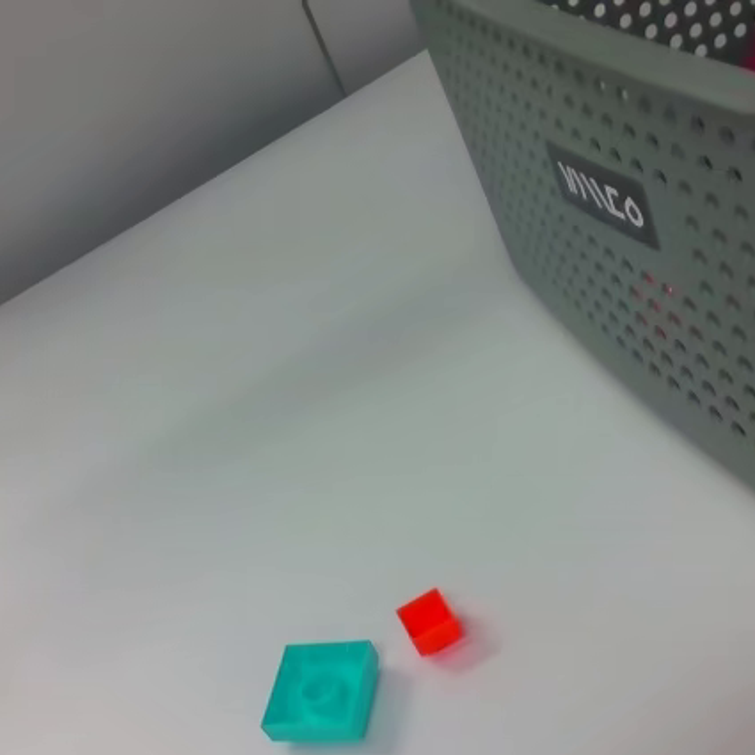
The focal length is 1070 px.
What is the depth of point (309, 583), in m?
0.389
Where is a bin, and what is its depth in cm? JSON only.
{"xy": [722, 267], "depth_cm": 26.6}
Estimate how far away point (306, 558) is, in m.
0.400
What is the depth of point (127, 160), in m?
0.717
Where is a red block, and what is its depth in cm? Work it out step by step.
Location: (432, 619)
Opposite edges: (416, 597), (446, 649)
Size in pixels = sqrt((446 - 416)^2 + (649 - 597)^2) = 60 px
Real size ≈ 1.9 cm
Depth = focal length * real size / size in pixels = 1070 * 1.9 / 60 = 33.9 cm
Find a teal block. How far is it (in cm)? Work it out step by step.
Location: (325, 690)
Opposite edges: (270, 691), (375, 691)
Size in pixels = 375 - 270 = 105 px
Real size ≈ 3.4 cm
Depth = focal length * real size / size in pixels = 1070 * 3.4 / 105 = 34.6 cm
